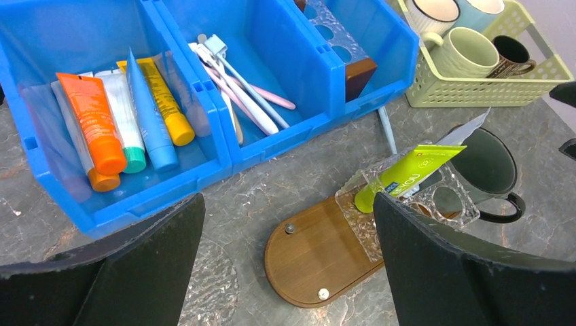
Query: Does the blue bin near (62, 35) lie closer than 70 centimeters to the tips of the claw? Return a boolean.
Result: True
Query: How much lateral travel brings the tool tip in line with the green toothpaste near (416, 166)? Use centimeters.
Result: 11.0 centimeters right.
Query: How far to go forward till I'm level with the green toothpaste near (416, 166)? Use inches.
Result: 3.1 inches.
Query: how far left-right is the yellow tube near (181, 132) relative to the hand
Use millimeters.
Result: 130 millimeters left.
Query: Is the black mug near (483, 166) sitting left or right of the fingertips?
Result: Right.
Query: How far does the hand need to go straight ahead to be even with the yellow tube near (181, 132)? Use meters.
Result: 0.171 meters.
